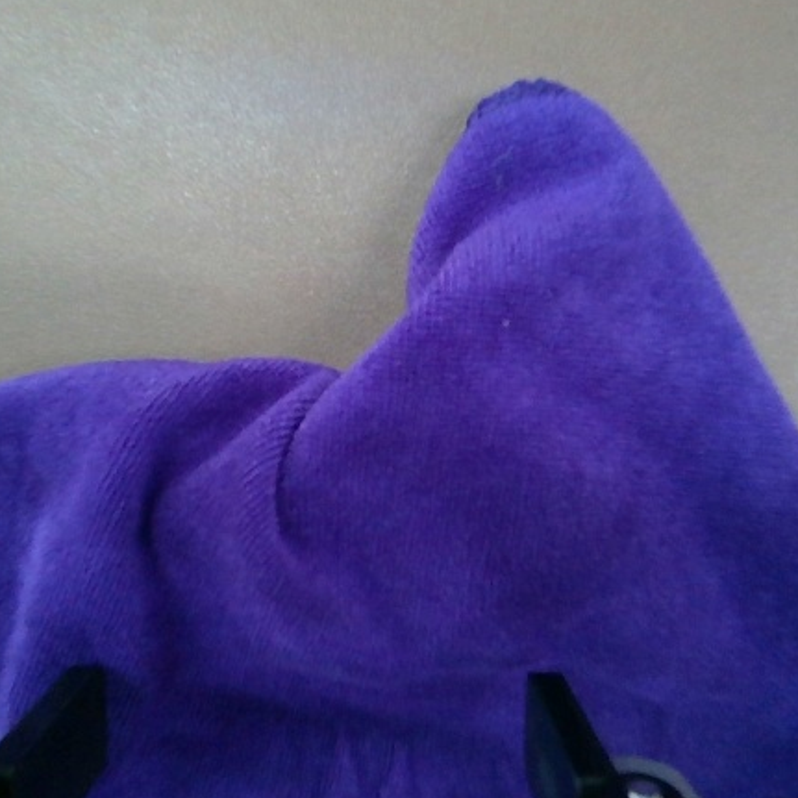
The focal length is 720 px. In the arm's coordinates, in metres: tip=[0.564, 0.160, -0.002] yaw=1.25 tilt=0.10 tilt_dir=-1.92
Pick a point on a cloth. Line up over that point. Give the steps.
Cloth: pixel (317, 565)
Going straight down, the gripper lands at: (322, 685)
Error right in the picture ≈ 0.004 m
Error up in the picture ≈ 0.036 m
Picture right, in the arm's axes = (cos(yaw), sin(yaw)) = (cos(1.25), sin(1.25)) = (0.315, 0.949)
Picture up, in the arm's axes = (-sin(yaw), cos(yaw)) = (-0.949, 0.315)
Move = error right * picture right + error up * picture up = 0.004 * (0.315, 0.949) + 0.036 * (-0.949, 0.315) = (-0.033, 0.015) m
Target = tip + move = (0.564, 0.160) + (-0.033, 0.015) = (0.531, 0.175) m
Length of the move = sqrt((-0.033)^2 + 0.015^2) = 0.036 m
Already lined up (within 0.02 m)? 0.036 >= 0.02, so no
